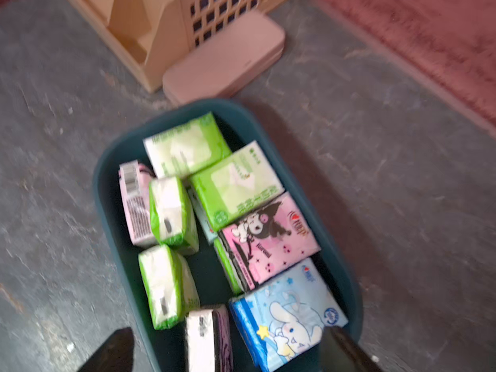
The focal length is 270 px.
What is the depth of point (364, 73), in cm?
35.4
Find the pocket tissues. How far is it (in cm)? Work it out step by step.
Location: (237, 201)
Edges: (200, 206), (271, 165)
Apparent size = sqrt((271 - 200)^2 + (206 - 165)^2) = 82 px
Actual size ≈ 7.3 cm
Distance from the camera = focal length * actual size / apparent size = 270 * 7.3 / 82 = 24.0 cm
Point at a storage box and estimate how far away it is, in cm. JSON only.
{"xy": [205, 106], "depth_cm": 26.9}
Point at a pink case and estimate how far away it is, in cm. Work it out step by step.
Location: (225, 56)
Edges: (172, 101), (279, 25)
Apparent size = sqrt((279 - 172)^2 + (101 - 25)^2) = 131 px
Actual size ≈ 16.8 cm
Distance from the camera = focal length * actual size / apparent size = 270 * 16.8 / 131 = 34.6 cm
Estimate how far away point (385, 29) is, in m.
0.383
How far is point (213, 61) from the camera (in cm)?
33.0
